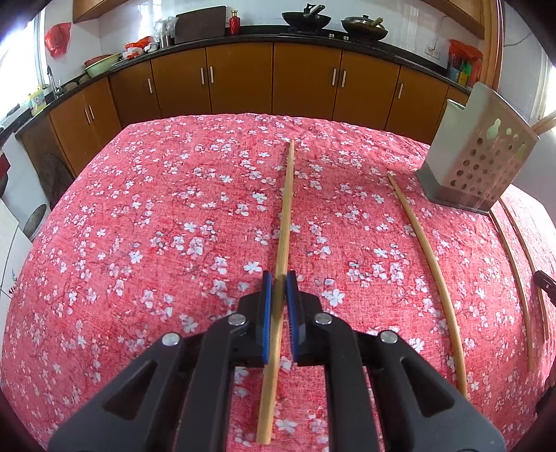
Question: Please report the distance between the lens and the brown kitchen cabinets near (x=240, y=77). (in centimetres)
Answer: Roughly 98.7 cm from the viewpoint.

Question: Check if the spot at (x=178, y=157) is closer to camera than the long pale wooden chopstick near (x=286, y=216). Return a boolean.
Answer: false

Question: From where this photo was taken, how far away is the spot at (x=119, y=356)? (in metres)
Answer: Around 0.087 m.

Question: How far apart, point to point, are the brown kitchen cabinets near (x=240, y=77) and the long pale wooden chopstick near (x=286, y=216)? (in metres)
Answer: The distance is about 1.204 m.

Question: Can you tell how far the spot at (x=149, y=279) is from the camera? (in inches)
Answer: Somewhere near 4.9 in.

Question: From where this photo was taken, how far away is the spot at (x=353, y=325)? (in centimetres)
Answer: It's 11.3 cm away.

